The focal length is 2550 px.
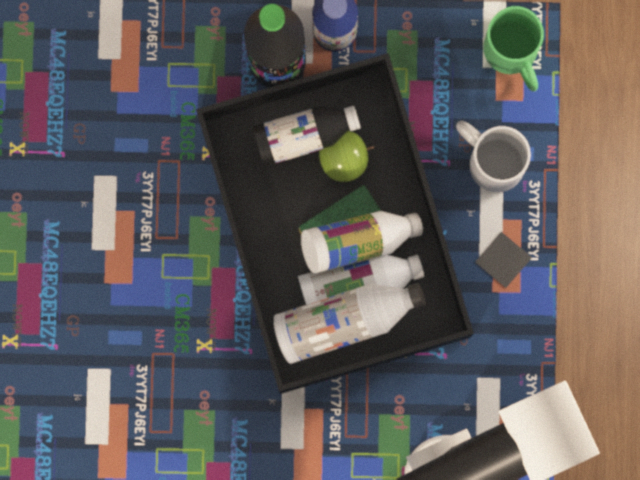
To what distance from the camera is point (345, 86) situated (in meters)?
3.368

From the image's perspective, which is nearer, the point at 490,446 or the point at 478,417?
the point at 490,446

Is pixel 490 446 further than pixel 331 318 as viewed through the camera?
No

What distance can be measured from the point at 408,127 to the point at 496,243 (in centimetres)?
19.8

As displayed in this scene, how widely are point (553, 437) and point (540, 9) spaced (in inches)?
29.96

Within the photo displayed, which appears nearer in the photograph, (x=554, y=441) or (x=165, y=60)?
(x=554, y=441)

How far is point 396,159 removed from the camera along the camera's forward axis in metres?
3.357

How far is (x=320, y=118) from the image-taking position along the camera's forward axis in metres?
3.259

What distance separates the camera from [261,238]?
3.347 meters

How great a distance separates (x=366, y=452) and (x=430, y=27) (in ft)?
1.864

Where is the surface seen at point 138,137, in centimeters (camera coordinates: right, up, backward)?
(-24.0, 13.5, -336.5)

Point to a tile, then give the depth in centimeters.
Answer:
(503, 259), 334.3 centimeters

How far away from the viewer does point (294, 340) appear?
3220mm

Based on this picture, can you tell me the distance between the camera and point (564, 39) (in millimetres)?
4174

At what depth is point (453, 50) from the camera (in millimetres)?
3376

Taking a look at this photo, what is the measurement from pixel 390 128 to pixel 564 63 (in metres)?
0.875

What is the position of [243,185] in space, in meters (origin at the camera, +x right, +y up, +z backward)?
(-0.101, 0.072, -3.355)

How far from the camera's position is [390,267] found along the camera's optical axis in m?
3.278
